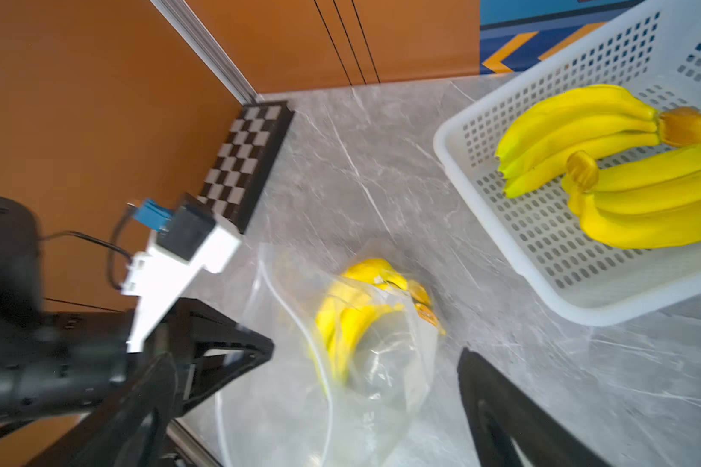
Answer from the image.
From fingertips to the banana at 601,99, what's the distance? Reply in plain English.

The distance separating the banana at 601,99 from the fingertips is 0.438 meters.

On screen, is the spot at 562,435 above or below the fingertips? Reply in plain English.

In the photo, the spot at 562,435 is below the fingertips.

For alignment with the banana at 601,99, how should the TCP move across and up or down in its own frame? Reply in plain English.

To center the banana at 601,99 on the tool axis, the gripper moves 0.327 meters to the right and 0.041 meters up.

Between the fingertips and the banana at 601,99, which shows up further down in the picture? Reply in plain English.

In the picture, the fingertips appear further down.

